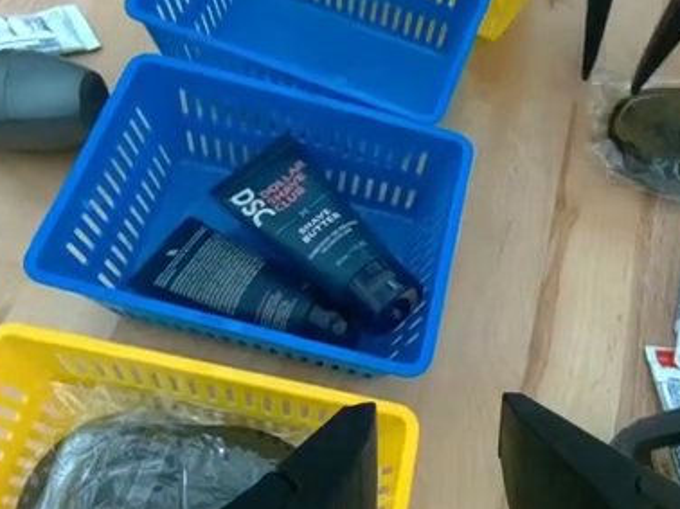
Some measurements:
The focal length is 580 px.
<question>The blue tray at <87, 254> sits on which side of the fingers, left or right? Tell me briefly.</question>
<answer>That's left.</answer>
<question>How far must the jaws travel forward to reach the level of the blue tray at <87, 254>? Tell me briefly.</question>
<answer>Roughly 130 millimeters.</answer>
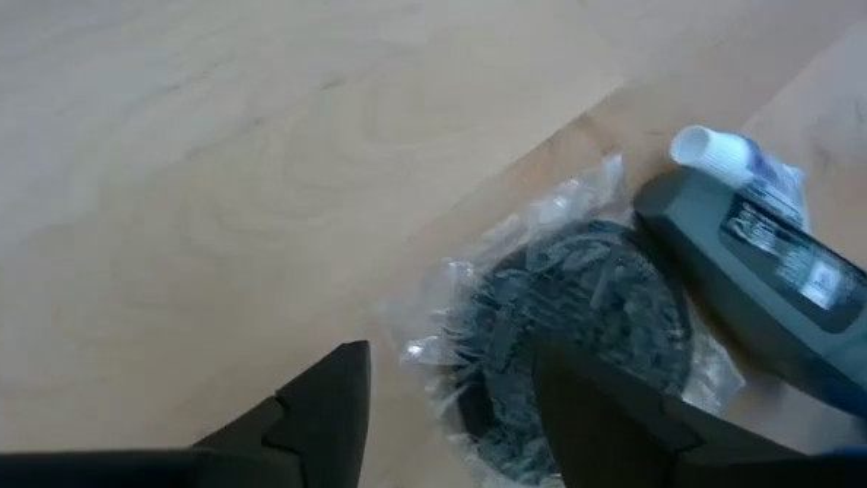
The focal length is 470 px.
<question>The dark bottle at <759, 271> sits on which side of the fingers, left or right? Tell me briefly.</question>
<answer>That's right.</answer>
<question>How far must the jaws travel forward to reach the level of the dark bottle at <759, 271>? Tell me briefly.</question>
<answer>Roughly 48 millimeters.</answer>
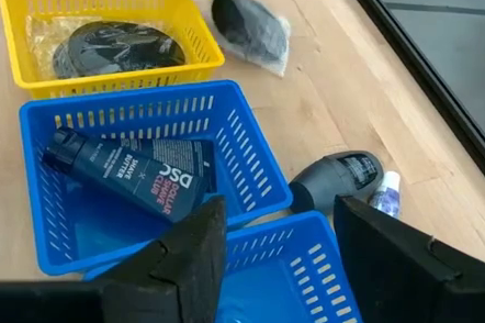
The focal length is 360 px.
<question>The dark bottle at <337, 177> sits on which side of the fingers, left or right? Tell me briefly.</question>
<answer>That's right.</answer>
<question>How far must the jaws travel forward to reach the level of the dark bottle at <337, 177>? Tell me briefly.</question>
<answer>Roughly 160 millimeters.</answer>
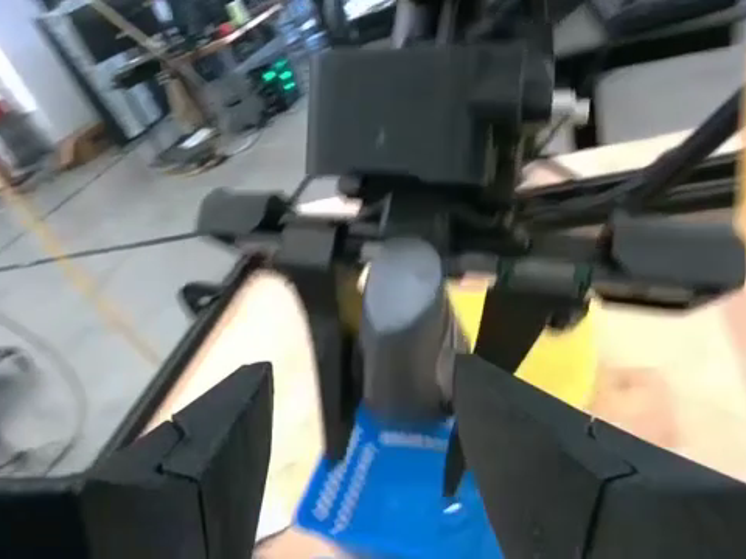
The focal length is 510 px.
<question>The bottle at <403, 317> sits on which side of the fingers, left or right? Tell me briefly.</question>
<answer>That's right.</answer>
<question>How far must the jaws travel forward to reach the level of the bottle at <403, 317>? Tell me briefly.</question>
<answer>Roughly 24 millimeters.</answer>
